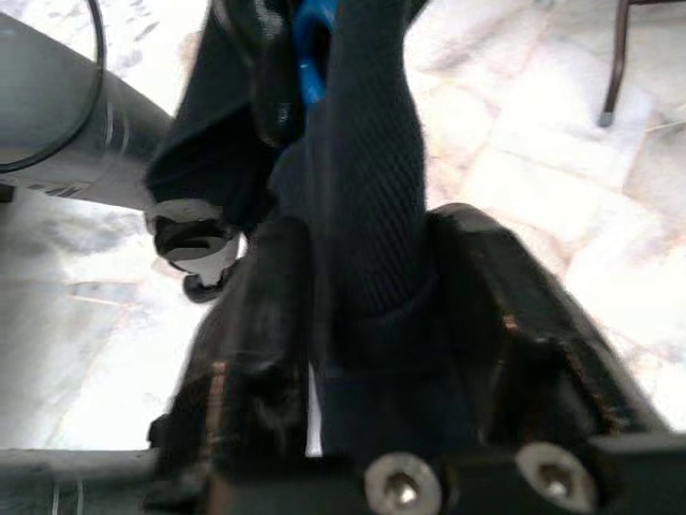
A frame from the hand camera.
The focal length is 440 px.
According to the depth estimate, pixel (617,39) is 857 millimetres from the camera.
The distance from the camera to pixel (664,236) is 844 millimetres.
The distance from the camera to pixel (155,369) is 813 millimetres.
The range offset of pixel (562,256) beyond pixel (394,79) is 768 millimetres.
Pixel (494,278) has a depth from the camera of 65 millimetres.
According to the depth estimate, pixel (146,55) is 1022 millimetres from the camera.
